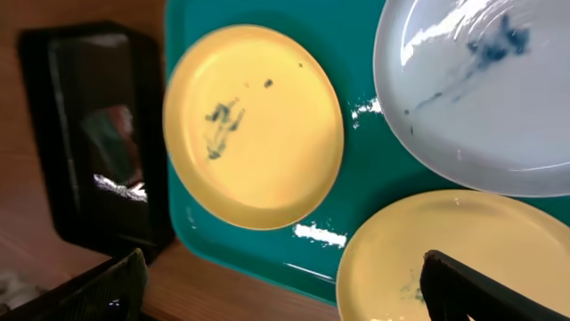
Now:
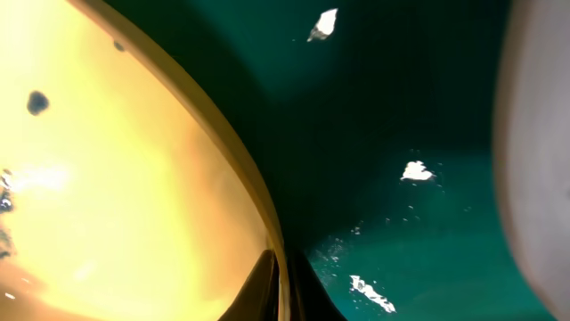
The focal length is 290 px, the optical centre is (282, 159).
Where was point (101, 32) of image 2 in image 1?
[293, 55]
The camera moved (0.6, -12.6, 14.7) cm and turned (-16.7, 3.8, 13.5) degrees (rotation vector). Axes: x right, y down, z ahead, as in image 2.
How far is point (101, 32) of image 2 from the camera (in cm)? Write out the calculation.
Same point in image 1: (293, 55)
Lens distortion: small
With the camera's turn undone = (293, 55) rotated by (16.7, -3.8, -13.5) degrees = (234, -52)
Parallax in x = 234 − 101 = 133 px
Pixels from centre = 234 − 282 = -48 px
Depth = (focal length × move right − pixels from centre × move ahead) ÷ parallax = (290 × 0.6 − (-48) × 14.7) ÷ 133 = (174 − (-705.6)) ÷ 133 = 879.6 ÷ 133 = 6.6 cm
